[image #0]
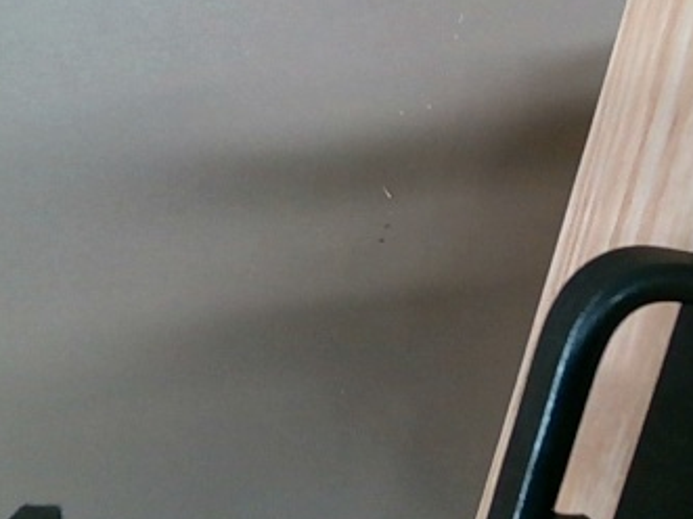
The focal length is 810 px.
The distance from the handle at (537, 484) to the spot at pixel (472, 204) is 262 mm.
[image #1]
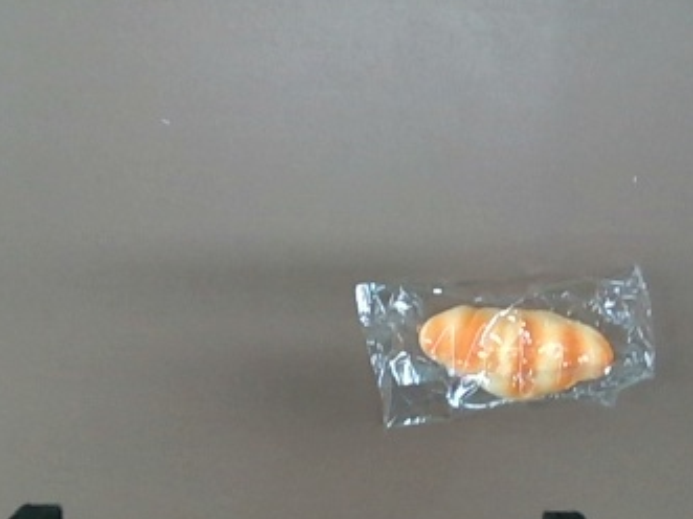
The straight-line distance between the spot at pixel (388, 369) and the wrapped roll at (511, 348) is 92 mm.
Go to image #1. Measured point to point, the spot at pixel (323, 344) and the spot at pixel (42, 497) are 251 mm apart.
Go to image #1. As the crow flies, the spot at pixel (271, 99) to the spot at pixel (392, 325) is 182 mm.
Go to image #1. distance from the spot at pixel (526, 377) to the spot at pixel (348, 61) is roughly 249 mm
